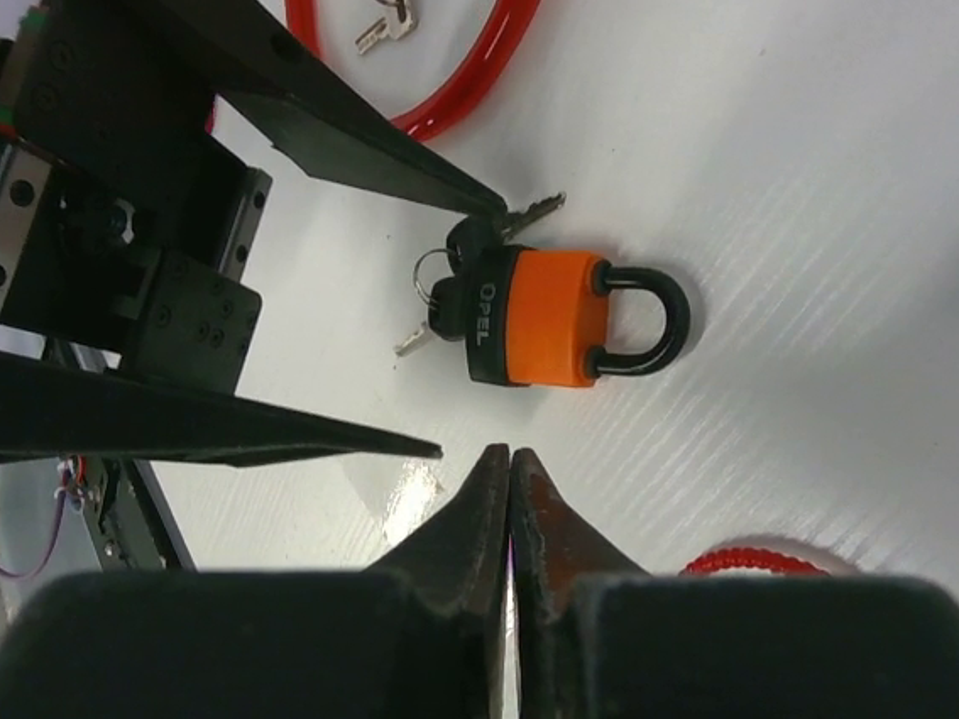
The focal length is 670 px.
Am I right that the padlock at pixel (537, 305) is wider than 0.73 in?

yes

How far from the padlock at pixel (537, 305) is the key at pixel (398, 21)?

6 in

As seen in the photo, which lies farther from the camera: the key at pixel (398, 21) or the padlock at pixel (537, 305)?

the key

